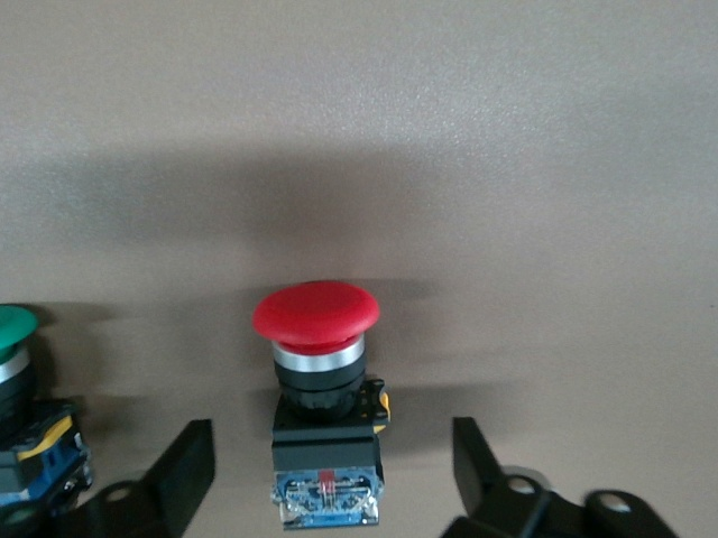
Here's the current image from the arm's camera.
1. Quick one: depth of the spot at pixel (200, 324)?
15.9 centimetres
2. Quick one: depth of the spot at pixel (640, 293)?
15.9 centimetres
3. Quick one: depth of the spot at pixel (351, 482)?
14.4 centimetres
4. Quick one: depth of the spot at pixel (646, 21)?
13.6 centimetres
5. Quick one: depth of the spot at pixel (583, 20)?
13.6 centimetres
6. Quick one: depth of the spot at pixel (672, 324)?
16.2 centimetres
